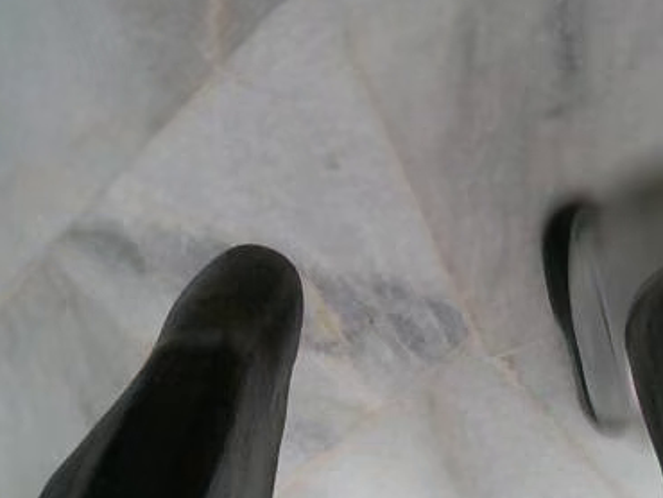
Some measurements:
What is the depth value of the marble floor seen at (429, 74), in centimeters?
It's roughly 60.5 centimeters from the lens.
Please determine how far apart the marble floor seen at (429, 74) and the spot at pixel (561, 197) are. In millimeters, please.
The distance is about 151 millimeters.
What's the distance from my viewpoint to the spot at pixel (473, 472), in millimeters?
630 millimeters or so.
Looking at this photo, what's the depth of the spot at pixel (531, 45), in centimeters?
Looks like 58.1 centimeters.
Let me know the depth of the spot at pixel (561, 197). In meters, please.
The camera is 0.586 meters from the spot at pixel (561, 197).
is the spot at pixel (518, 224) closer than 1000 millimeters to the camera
Yep.
